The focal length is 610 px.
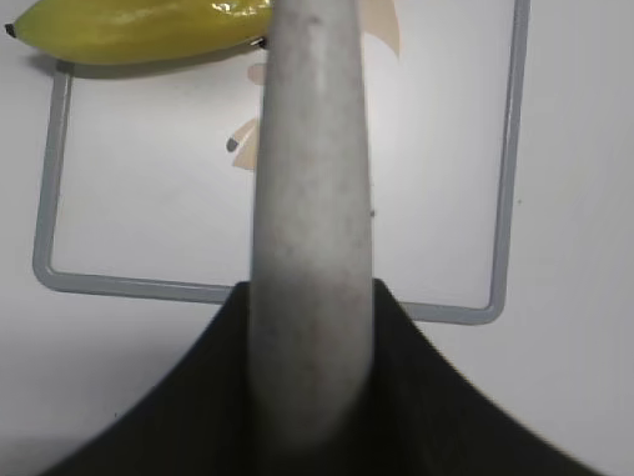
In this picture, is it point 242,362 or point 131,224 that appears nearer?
point 242,362

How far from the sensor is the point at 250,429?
90 mm

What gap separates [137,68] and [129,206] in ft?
0.212

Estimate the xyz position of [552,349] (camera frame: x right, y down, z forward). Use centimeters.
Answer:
(11.8, 5.6, 31.4)

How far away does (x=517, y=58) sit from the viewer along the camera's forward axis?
11.95 inches

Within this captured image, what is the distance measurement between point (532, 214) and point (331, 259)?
25.1cm

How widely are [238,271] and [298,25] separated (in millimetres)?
214

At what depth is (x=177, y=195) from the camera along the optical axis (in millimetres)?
286

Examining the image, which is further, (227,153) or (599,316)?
(599,316)

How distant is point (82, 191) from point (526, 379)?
233 millimetres

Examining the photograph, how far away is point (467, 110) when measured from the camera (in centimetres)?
30.2

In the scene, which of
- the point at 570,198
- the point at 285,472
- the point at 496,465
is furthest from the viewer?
the point at 570,198

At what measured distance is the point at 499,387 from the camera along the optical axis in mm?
312

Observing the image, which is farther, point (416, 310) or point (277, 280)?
point (416, 310)

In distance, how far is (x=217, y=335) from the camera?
0.097m

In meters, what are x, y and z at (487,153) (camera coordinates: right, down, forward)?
(0.085, -0.042, 0.303)

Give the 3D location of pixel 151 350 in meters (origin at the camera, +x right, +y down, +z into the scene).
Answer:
(-0.078, 0.052, 0.292)

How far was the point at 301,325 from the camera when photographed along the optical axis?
8.4 centimetres

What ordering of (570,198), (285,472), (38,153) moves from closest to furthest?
(285,472)
(38,153)
(570,198)

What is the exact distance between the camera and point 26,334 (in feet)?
0.933

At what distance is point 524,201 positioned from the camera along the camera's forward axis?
1.013ft

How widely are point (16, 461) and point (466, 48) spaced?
287mm

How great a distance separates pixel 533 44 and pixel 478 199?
3.28 inches
